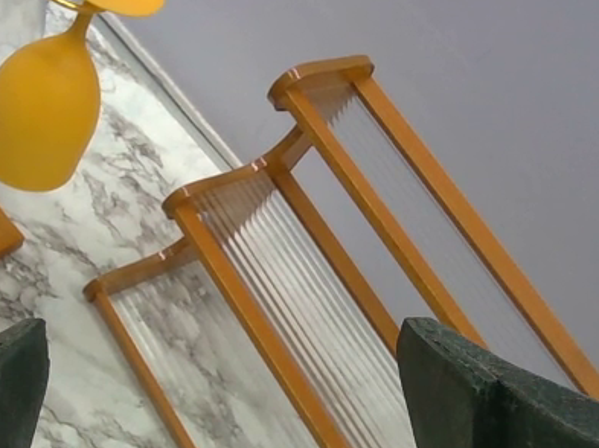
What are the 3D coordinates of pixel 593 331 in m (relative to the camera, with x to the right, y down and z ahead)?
(0.302, 0.111, 0.635)

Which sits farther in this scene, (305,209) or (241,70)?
(241,70)

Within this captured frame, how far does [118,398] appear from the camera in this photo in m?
0.549

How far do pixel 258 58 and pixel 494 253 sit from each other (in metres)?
0.401

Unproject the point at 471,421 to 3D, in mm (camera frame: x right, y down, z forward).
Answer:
(30, 34, 104)

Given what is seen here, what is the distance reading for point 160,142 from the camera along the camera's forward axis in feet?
2.476

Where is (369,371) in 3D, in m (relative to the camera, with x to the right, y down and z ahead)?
(0.084, 0.178, 0.727)

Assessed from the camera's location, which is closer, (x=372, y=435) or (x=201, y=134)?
(x=372, y=435)

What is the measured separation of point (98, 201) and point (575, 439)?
63.9cm

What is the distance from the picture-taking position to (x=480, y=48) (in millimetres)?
586

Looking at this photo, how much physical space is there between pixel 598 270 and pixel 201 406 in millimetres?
413

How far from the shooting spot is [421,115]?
64.6cm

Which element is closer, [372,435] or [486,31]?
[486,31]

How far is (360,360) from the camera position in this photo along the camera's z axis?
729 millimetres

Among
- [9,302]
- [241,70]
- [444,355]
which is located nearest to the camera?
[444,355]

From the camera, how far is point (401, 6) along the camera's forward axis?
2.008ft

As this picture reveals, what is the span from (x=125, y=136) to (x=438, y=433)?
2.205 feet

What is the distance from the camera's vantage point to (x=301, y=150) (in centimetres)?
56.6

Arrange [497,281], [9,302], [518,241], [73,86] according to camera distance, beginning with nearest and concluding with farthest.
[73,86] → [497,281] → [9,302] → [518,241]

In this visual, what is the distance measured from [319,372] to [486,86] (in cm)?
35.3

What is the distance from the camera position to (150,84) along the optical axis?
2.626ft

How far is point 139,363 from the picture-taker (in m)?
0.552

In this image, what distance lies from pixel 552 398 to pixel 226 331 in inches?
22.74
